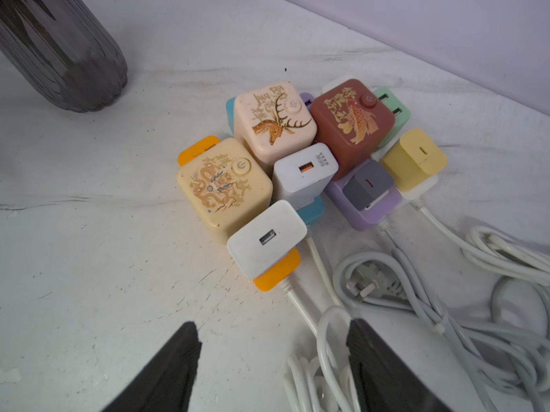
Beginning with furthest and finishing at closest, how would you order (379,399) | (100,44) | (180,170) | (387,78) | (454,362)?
(387,78) > (100,44) > (454,362) > (180,170) > (379,399)

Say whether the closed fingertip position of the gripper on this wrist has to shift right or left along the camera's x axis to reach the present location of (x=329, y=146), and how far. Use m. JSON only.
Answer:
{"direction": "right", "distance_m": 0.048}

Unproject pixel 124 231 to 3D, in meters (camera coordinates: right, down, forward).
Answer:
(-0.161, 0.025, 0.245)

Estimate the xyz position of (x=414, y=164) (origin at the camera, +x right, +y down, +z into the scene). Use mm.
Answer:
(125, -35, 208)

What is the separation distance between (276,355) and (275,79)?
12.20 inches

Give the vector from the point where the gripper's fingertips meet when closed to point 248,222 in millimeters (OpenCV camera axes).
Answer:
(-20, -38, 80)

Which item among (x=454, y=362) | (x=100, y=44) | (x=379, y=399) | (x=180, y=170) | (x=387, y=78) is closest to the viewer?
(x=379, y=399)

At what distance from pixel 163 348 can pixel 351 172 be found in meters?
0.214

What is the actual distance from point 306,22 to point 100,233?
389 mm

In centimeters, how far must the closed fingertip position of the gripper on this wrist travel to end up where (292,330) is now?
14.5

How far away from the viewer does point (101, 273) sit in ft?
0.760

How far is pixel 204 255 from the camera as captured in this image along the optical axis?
24.2 centimetres

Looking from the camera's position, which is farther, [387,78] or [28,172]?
[387,78]

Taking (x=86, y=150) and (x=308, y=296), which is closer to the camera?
(x=308, y=296)

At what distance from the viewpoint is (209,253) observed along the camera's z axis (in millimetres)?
243

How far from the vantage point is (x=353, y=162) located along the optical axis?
20.5 cm

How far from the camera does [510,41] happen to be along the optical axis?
0.317 metres

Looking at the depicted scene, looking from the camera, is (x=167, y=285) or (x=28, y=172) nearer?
(x=167, y=285)

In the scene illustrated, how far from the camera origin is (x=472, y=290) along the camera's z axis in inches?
9.72

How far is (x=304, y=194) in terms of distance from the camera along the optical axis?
0.198m

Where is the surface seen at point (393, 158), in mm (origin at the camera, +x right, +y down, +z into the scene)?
(114, -43, 225)

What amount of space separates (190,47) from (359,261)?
13.68 inches

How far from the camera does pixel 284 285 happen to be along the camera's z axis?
22.5 centimetres

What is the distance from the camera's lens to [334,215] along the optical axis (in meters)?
0.264

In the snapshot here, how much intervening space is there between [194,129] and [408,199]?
0.259m

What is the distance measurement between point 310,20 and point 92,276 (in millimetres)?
429

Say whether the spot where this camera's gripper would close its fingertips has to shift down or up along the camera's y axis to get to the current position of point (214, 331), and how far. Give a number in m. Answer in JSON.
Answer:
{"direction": "down", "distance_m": 0.062}
